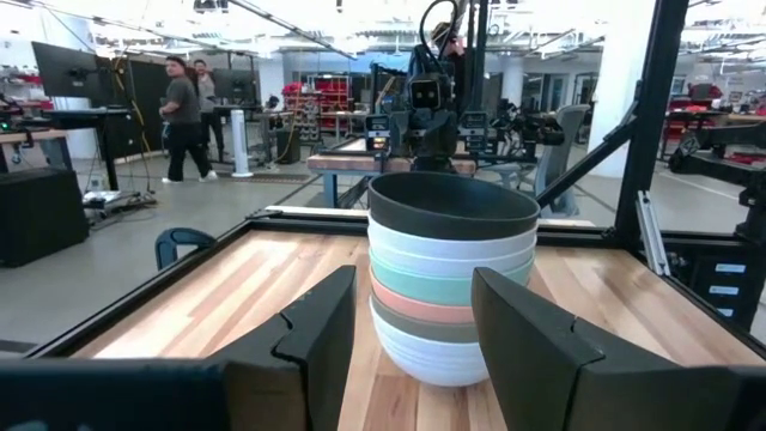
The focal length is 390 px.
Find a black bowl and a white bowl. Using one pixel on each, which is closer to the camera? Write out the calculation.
Black bowl: pixel (472, 207), depth ≈ 39.6 cm
White bowl: pixel (439, 249), depth ≈ 29.0 cm
Depths: 29.0 < 39.6
Closer to the camera: white bowl
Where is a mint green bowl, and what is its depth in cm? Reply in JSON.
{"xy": [437, 291], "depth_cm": 30.0}
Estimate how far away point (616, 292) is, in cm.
56.5
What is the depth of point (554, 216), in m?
2.346
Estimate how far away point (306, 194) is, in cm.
442.4
